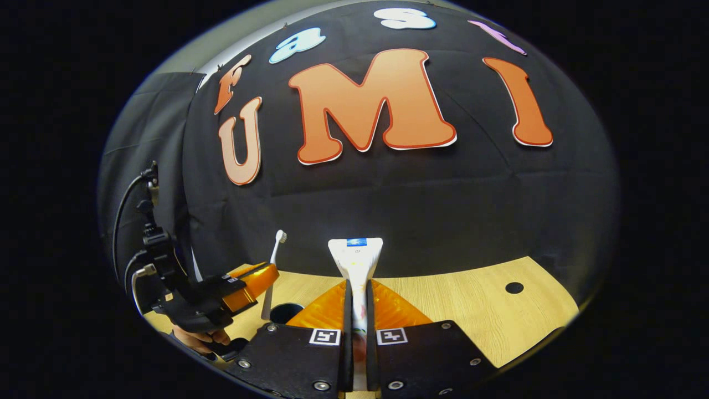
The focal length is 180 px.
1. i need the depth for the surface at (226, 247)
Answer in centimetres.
65 centimetres.
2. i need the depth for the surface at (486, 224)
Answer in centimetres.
32 centimetres.
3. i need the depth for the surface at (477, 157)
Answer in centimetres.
28 centimetres.
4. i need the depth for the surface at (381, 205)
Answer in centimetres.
38 centimetres.
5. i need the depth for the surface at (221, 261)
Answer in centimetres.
67 centimetres.
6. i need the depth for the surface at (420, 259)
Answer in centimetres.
39 centimetres.
